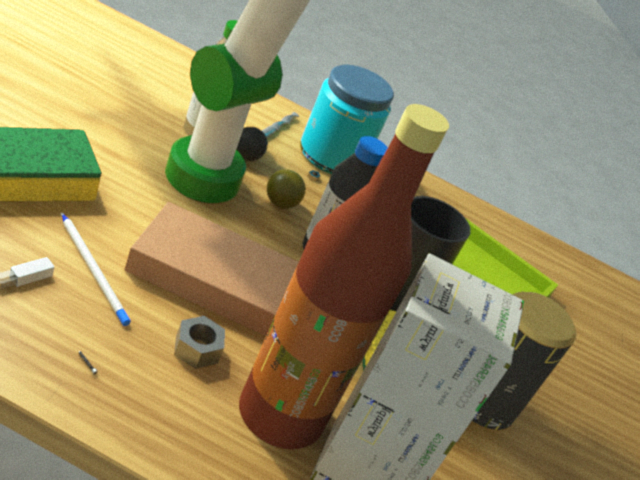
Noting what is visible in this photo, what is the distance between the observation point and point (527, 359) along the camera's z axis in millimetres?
740

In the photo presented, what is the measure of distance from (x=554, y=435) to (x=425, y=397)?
0.281 metres

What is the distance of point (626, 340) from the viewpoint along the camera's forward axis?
987 mm

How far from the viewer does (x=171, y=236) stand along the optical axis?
809 mm

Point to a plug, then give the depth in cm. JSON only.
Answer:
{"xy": [27, 273], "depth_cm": 73.6}

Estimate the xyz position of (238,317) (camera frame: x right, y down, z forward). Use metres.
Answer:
(-0.074, 0.070, 0.789)

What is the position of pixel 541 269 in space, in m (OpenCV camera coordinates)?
(0.264, 0.035, 1.039)

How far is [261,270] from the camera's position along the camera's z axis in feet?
2.676

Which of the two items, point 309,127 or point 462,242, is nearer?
point 462,242

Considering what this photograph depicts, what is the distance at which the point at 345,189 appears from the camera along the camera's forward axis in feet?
2.777

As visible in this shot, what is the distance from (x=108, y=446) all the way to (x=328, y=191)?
0.339 m

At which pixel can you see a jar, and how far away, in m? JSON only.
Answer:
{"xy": [345, 115], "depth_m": 0.985}

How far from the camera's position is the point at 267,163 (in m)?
1.010

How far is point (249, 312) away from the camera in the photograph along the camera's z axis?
78.3 centimetres

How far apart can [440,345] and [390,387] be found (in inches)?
2.17

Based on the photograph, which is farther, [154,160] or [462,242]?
[154,160]

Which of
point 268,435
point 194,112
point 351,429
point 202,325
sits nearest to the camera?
point 351,429

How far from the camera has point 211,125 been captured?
34.32 inches

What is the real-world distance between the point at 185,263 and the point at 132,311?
0.065 metres
